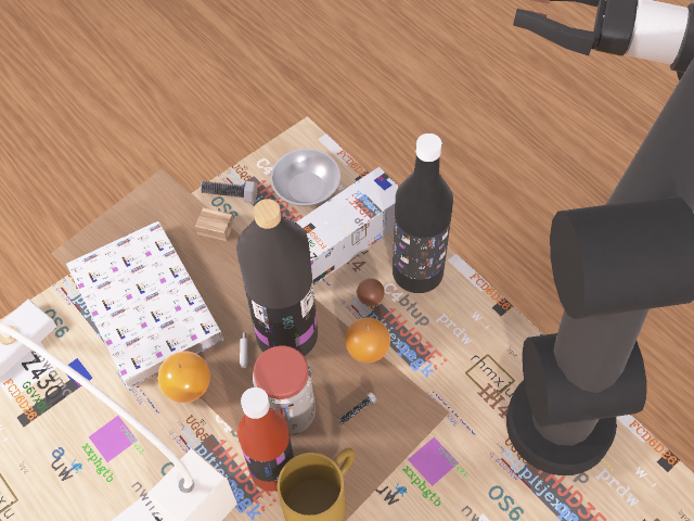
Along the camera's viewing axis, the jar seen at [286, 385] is 1.1 m out.
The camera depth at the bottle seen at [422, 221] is 1.2 m.
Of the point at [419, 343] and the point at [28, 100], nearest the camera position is the point at [419, 343].
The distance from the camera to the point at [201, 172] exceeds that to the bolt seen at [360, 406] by 1.0 m.
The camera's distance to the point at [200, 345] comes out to 1.3 m.
